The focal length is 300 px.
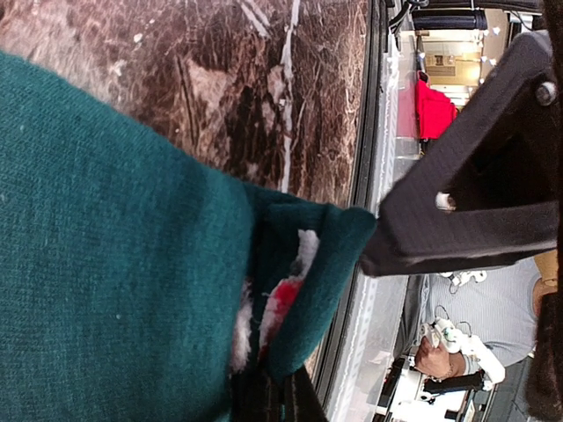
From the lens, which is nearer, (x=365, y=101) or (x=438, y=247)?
(x=438, y=247)

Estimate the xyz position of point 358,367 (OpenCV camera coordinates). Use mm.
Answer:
(80, 148, 255)

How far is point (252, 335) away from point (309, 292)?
2.2cm

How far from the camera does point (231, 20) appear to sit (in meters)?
0.076

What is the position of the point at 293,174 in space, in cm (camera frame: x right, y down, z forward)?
(0.7, -1.5, 11.6)

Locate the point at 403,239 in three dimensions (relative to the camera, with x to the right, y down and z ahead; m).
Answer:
(0.030, 0.006, 0.066)

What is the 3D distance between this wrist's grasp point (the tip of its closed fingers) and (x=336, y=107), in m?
0.129

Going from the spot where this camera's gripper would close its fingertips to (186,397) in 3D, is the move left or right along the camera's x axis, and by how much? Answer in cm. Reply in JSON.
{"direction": "left", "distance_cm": 2.3}

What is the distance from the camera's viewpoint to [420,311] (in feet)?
2.952

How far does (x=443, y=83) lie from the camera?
341.7cm

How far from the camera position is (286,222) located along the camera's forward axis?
0.254 feet

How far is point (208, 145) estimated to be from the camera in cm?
7.5

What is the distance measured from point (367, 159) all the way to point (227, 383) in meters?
0.185

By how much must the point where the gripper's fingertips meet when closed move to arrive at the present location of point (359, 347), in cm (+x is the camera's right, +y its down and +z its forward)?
(7.3, 6.8, 15.1)

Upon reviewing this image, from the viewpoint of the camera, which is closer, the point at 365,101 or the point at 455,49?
the point at 365,101

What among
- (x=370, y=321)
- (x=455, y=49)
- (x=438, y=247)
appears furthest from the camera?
(x=455, y=49)

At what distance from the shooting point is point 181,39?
62mm

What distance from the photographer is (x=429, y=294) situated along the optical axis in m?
0.893

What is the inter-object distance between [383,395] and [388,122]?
596 mm

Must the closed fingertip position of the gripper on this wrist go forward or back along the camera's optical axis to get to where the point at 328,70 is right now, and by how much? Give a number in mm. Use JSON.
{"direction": "forward", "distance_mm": 51}

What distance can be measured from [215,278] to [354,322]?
18.2 cm

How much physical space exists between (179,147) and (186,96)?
0.042ft

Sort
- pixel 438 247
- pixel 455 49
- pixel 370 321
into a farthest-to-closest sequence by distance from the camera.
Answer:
pixel 455 49 → pixel 370 321 → pixel 438 247

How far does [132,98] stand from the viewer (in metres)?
0.054

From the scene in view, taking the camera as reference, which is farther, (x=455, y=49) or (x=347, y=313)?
(x=455, y=49)

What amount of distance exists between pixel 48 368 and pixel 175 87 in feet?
0.204

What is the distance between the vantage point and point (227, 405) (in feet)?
0.246
